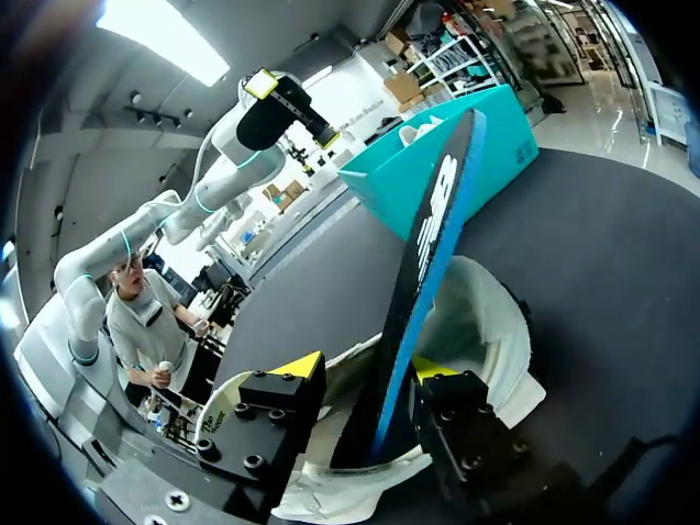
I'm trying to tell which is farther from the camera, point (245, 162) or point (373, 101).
point (373, 101)

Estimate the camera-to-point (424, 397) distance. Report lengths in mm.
about 75 mm

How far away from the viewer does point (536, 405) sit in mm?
about 97 mm

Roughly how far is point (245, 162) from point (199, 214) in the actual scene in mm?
about 233 mm

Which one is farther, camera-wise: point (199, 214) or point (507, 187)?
point (199, 214)

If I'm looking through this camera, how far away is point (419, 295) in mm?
about 72 mm

